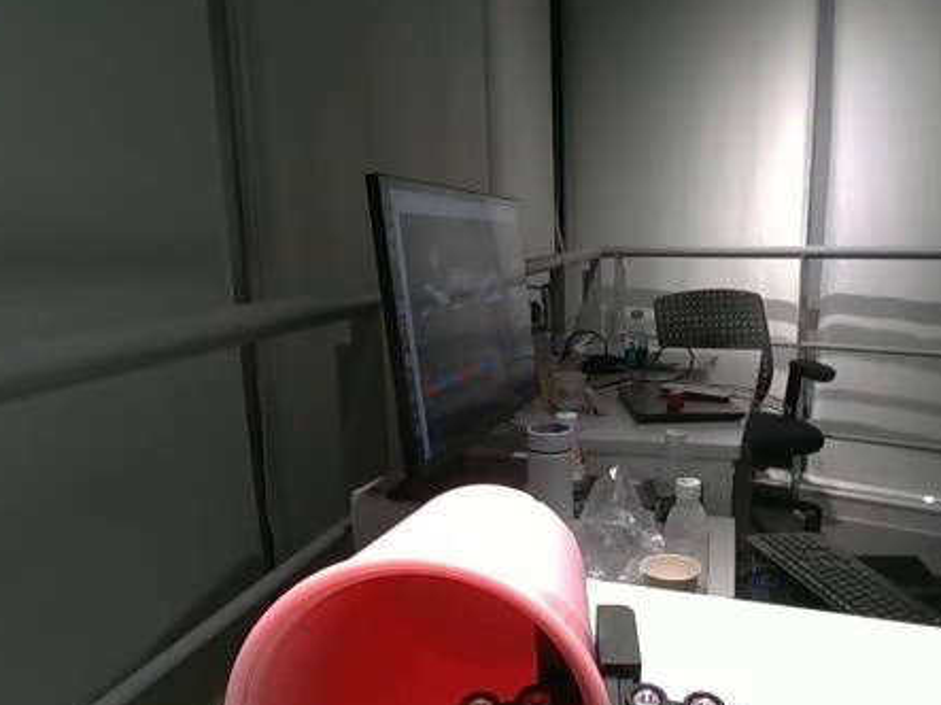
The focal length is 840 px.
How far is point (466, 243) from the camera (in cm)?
129.4
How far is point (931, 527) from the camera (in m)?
3.045
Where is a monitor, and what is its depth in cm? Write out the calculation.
Pixel: (453, 345)
Edge pixels: (440, 188), (471, 436)
Span in pixels = sqrt((471 - 440)^2 + (436 - 188)^2) = 250 px
Real span ≈ 35.9 cm
Depth = focal length * real span / span in pixels = 840 * 35.9 / 250 = 120.6 cm
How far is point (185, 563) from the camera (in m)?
1.163
